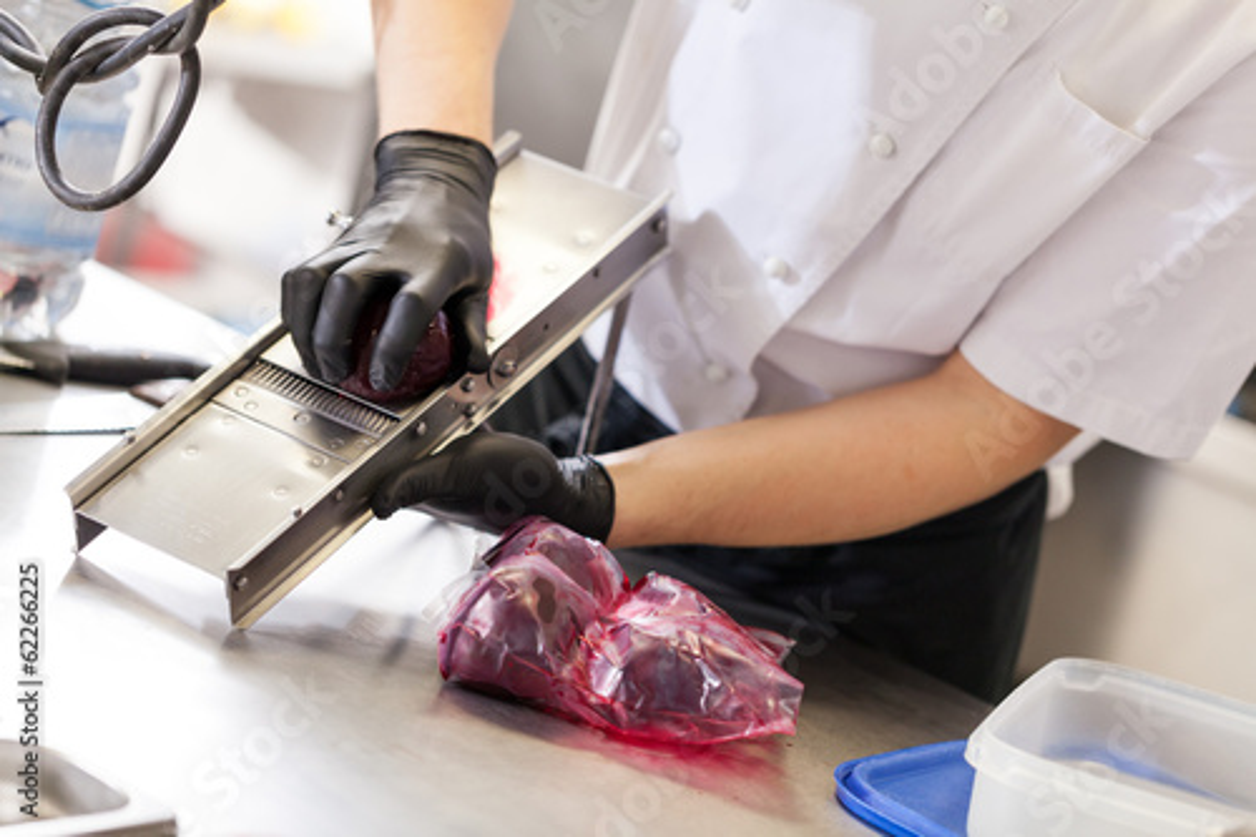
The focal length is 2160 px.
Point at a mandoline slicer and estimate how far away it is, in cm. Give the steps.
Location: (330, 443)
Edge pixels: (79, 544), (661, 197)
Size in pixels = √((661 − 79)² + (544 − 197)²) = 678 px
Physical size ≈ 35.0 cm
Depth = focal length × physical size ÷ size in pixels = 2160 × 35.0 ÷ 678 = 111.5 cm
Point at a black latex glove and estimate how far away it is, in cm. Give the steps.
Location: (403, 260)
Edge pixels: (325, 378), (478, 144)
Size in pixels = √((478 − 325)² + (378 − 144)²) = 280 px
Physical size ≈ 14.6 cm
Depth = focal length × physical size ÷ size in pixels = 2160 × 14.6 ÷ 280 = 112.6 cm
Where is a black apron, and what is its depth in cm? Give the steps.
Location: (837, 586)
Edge pixels: (491, 421), (1023, 632)
Size in pixels = √((1023 − 491)² + (632 − 421)²) = 572 px
Physical size ≈ 37.5 cm
Depth = focal length × physical size ÷ size in pixels = 2160 × 37.5 ÷ 572 = 141.6 cm
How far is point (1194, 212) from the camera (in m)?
1.227
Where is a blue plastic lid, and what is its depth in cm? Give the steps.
Location: (910, 790)
Edge pixels: (837, 790), (970, 790)
Size in pixels = 970 − 837 = 133 px
Physical size ≈ 6.8 cm
Depth = focal length × physical size ÷ size in pixels = 2160 × 6.8 ÷ 133 = 110.4 cm
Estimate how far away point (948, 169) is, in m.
1.280
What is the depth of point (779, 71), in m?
1.308
